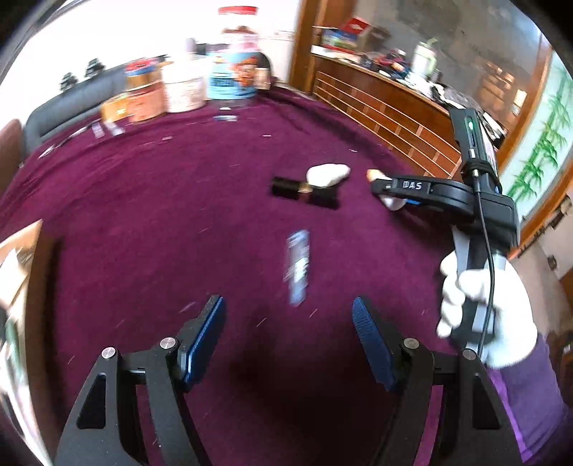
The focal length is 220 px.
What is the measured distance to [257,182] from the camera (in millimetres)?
240

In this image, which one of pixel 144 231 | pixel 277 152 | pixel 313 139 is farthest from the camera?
pixel 313 139

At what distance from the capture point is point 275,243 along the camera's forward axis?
19.4cm

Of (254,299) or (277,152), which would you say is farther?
(277,152)

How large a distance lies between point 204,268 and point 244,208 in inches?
2.97

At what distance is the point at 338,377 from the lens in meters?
0.132

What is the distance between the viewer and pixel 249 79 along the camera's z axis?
326 mm

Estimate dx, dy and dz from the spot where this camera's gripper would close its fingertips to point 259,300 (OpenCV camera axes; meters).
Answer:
(-0.021, 0.009, 0.030)

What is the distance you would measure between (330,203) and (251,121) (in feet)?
0.739

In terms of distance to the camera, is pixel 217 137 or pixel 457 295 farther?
pixel 217 137

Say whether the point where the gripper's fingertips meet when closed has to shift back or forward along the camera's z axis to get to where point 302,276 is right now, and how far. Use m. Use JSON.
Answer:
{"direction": "forward", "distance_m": 0.048}

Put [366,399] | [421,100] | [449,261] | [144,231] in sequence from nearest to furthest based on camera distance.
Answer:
[366,399]
[449,261]
[144,231]
[421,100]

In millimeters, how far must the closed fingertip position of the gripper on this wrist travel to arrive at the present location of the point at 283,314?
33

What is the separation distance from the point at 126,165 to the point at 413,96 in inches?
36.09

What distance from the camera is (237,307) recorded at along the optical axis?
0.155 metres

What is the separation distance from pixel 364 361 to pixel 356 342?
0.016m

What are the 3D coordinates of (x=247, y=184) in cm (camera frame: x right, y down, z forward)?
(-4.5, -6.5, 23.7)

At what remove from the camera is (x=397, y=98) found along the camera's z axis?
669 mm

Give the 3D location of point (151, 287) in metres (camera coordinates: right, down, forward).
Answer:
(-0.110, 0.037, 0.150)

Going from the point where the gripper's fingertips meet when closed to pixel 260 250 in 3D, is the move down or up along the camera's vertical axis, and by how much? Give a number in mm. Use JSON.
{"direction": "up", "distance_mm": 28}

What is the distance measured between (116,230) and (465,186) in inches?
12.26

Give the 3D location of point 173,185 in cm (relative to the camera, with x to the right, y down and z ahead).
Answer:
(-13.1, -6.5, 22.2)

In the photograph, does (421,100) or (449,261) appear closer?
(449,261)

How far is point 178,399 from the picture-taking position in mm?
47

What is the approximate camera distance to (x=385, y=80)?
2.185ft

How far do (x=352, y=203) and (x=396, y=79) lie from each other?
0.824 meters

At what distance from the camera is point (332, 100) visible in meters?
0.991
